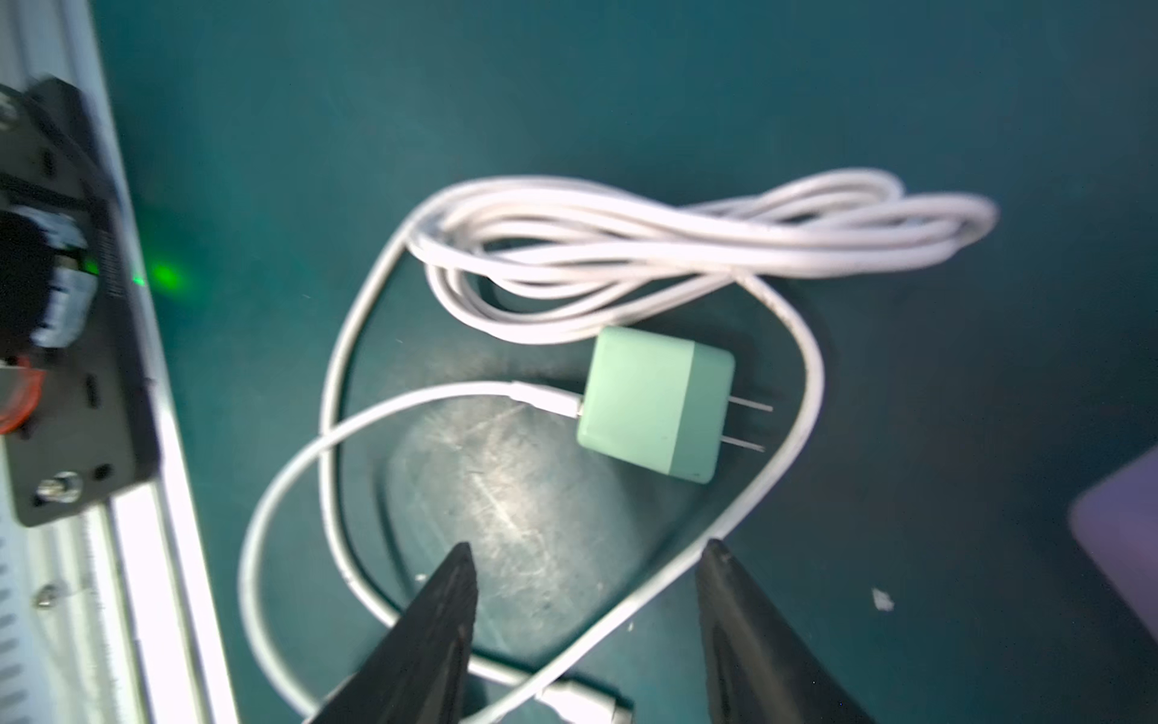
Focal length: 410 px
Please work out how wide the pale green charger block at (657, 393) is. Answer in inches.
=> Just about 1.8 in.
